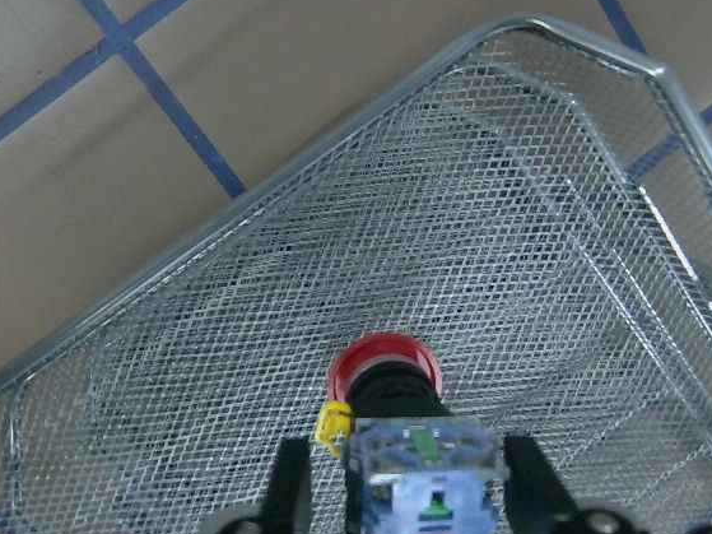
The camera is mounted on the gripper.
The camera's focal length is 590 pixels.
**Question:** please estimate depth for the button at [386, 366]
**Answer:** Approximately 254 mm.

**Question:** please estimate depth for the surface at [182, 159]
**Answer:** Approximately 331 mm.

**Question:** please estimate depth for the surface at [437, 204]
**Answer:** Approximately 331 mm.

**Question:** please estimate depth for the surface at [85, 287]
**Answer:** Approximately 341 mm.

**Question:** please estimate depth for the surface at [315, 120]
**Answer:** Approximately 332 mm.

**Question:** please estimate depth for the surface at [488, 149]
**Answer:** Approximately 333 mm.

